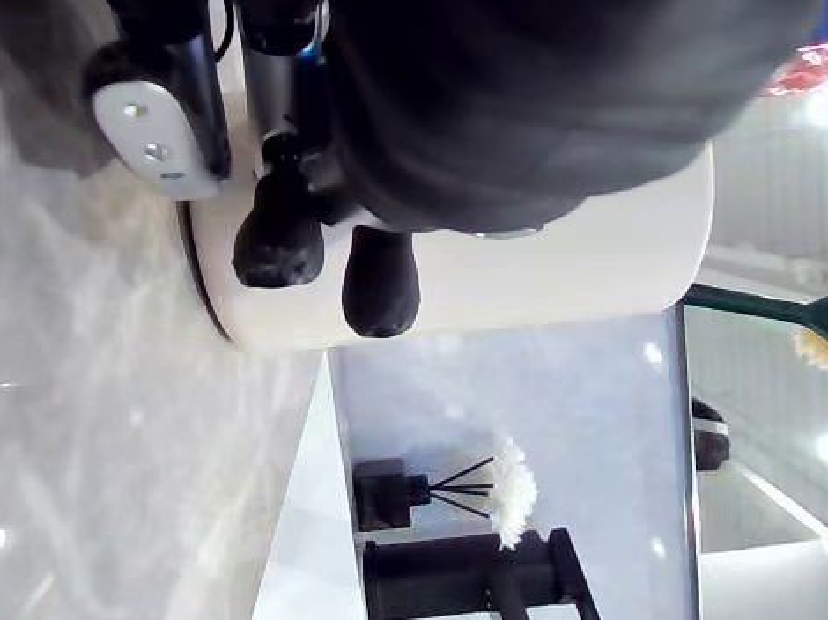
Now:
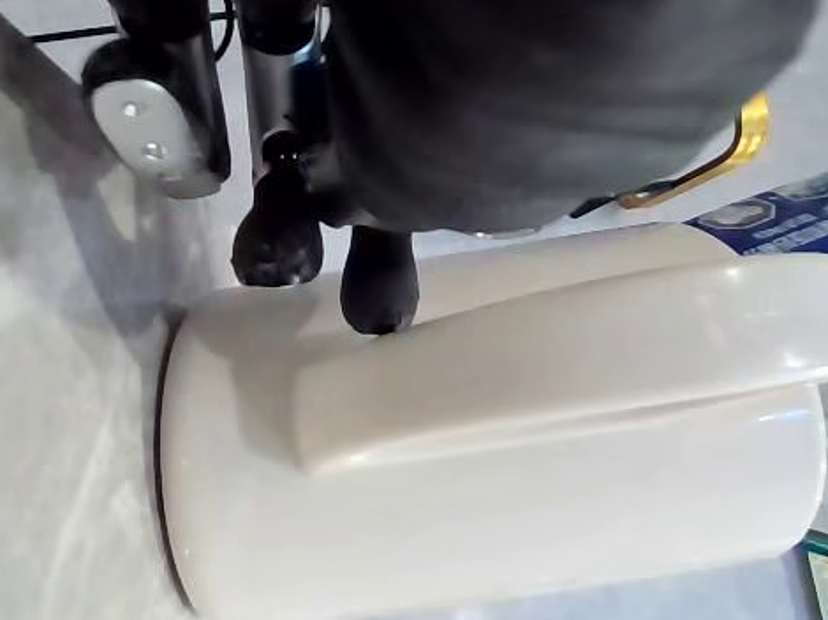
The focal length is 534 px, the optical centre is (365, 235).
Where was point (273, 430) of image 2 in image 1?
hidden
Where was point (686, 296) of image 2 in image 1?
hidden
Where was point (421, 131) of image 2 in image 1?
on the gripper
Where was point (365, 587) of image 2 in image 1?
hidden
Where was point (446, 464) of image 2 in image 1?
hidden
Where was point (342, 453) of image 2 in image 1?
hidden
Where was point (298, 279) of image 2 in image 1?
on the gripper
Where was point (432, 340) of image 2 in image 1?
hidden
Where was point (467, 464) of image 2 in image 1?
hidden
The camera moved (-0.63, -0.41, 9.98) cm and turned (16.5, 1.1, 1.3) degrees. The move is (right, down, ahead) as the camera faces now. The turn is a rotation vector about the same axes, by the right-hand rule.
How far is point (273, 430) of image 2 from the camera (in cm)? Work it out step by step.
Match in image 1: hidden, so can't triangulate
Depth: about 12.0 cm
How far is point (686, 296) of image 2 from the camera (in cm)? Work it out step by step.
Match in image 1: hidden, so can't triangulate
Depth: about 11.1 cm
